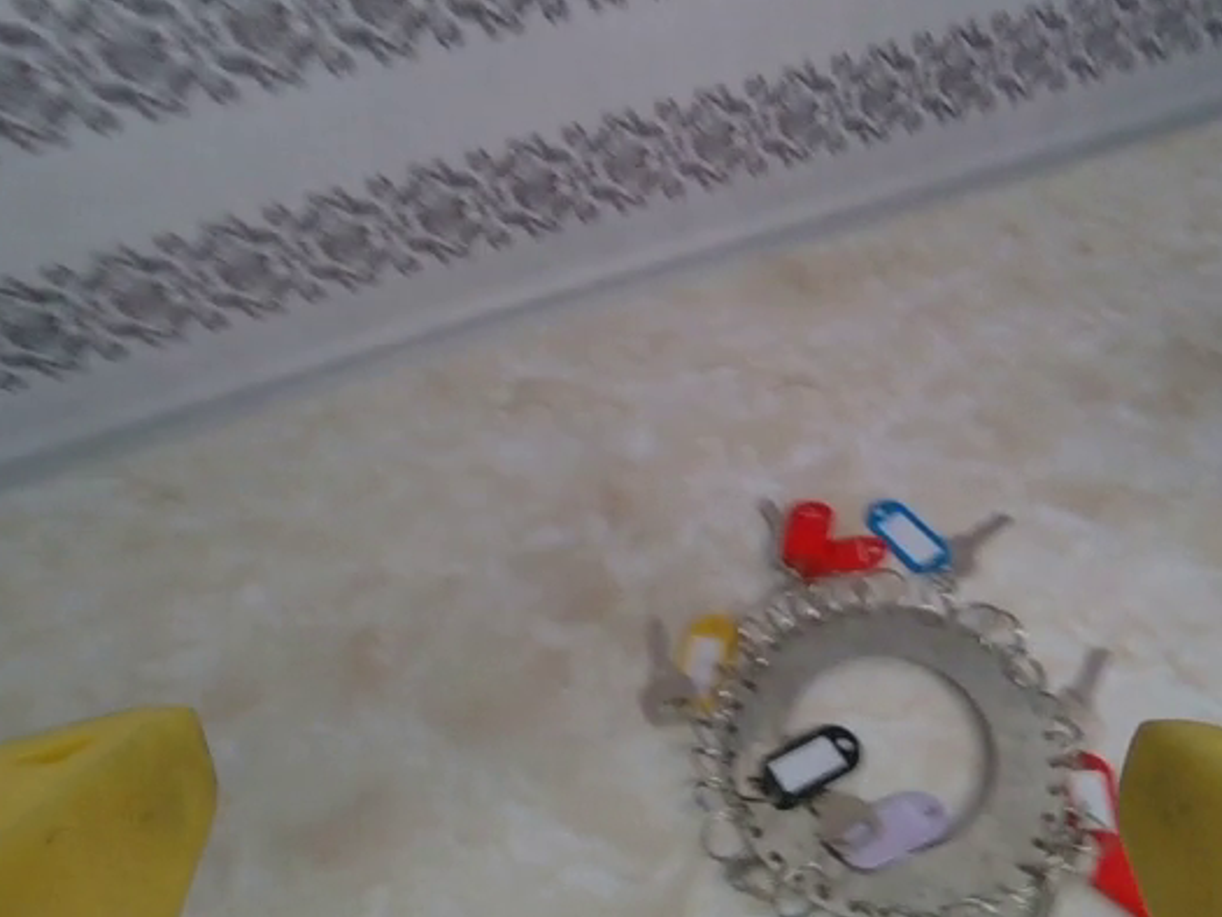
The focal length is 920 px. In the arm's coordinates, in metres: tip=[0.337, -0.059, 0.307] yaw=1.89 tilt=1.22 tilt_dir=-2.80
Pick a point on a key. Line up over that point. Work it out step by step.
Key: pixel (964, 545)
Spot straight below the gripper: below the picture
Error right in the picture ~ 0.133 m
Error up in the picture ~ 0.233 m
Picture right, in the arm's axes = (cos(yaw), sin(yaw)) = (cos(1.89), sin(1.89)) = (-0.314, 0.949)
Picture up, in the arm's axes = (-sin(yaw), cos(yaw)) = (-0.949, -0.314)
Move = error right * picture right + error up * picture up = 0.133 * (-0.314, 0.949) + 0.233 * (-0.949, -0.314) = (-0.263, 0.053) m
Target = tip + move = (0.337, -0.059) + (-0.263, 0.053) = (0.074, -0.006) m
Length of the move = sqrt((-0.263)**2 + 0.053**2) = 0.268 m
Lined up already (within 0.02 m)? 0.268 >= 0.02, so no
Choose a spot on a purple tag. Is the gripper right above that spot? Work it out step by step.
Purple tag: pixel (913, 815)
Spot straight below the gripper: below the picture
Error right in the picture ~ 0.084 m
Error up in the picture ~ 0.104 m
Picture right, in the arm's axes = (cos(yaw), sin(yaw)) = (cos(1.89), sin(1.89)) = (-0.314, 0.949)
Picture up, in the arm's axes = (-sin(yaw), cos(yaw)) = (-0.949, -0.314)
Move = error right * picture right + error up * picture up = 0.084 * (-0.314, 0.949) + 0.104 * (-0.949, -0.314) = (-0.125, 0.047) m
Target = tip + move = (0.337, -0.059) + (-0.125, 0.047) = (0.212, -0.012) m
Length of the move = sqrt((-0.125)**2 + 0.047**2) = 0.134 m
Lined up (within 0.02 m)? 0.134 >= 0.02, so no
